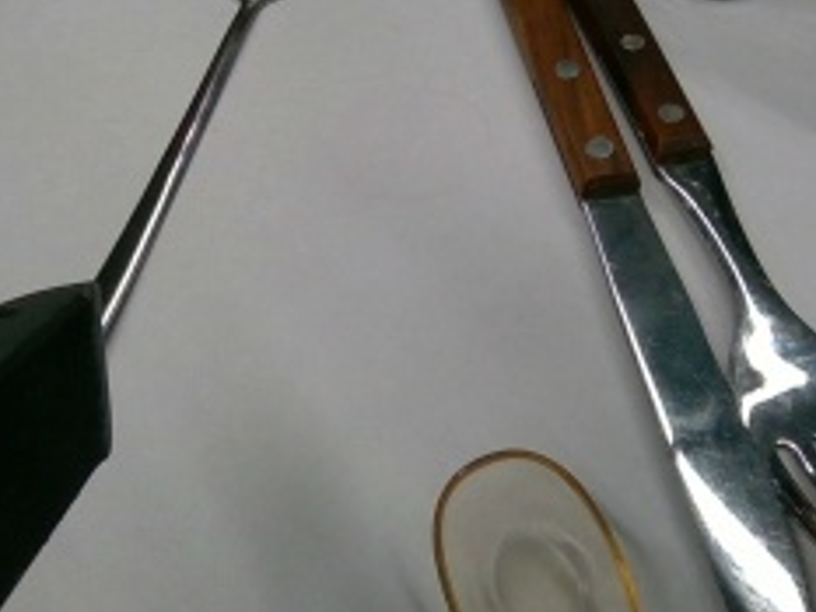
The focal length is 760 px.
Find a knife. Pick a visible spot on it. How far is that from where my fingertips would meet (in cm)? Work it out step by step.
Where the fingertips would meet: at (451, 296), depth ≈ 11.2 cm
Knife: at (716, 452), depth ≈ 12.7 cm
Forward = object depth − fingertip depth = 12.7 − 11.2 = 1.5 cm
Right of the fingertips ≈ 4.5 cm
Down from the fingertips ≈ 2.7 cm
Total distance = √(forward² + right² + down²) = √(1.5² + 4.5² + 2.7²) = 5.5 cm
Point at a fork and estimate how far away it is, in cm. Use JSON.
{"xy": [786, 368], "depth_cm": 13.5}
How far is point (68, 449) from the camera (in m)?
0.074
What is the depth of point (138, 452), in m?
0.141
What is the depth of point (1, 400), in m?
0.064
